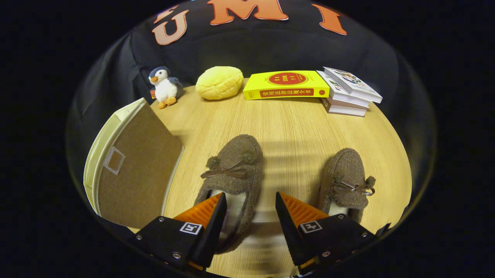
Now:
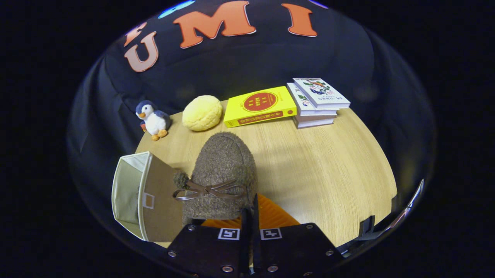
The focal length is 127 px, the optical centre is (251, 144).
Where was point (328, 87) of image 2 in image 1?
[359, 80]
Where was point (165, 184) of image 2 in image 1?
[150, 146]
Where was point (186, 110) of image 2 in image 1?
[203, 75]
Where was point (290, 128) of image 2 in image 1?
[319, 111]
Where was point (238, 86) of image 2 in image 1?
[263, 65]
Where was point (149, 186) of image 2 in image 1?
[123, 140]
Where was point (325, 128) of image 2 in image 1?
[356, 119]
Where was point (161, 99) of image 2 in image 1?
[179, 72]
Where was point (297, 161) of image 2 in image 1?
[327, 146]
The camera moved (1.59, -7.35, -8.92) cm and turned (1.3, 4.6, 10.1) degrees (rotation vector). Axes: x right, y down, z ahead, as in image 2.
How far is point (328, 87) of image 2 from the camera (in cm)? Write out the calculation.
Same point in image 1: (359, 80)
Lens distortion: too large to triangulate
Estimated depth ≈ 43.1 cm
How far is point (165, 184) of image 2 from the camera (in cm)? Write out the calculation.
Same point in image 1: (150, 146)
Lens distortion: too large to triangulate
Estimated depth ≈ 24.8 cm
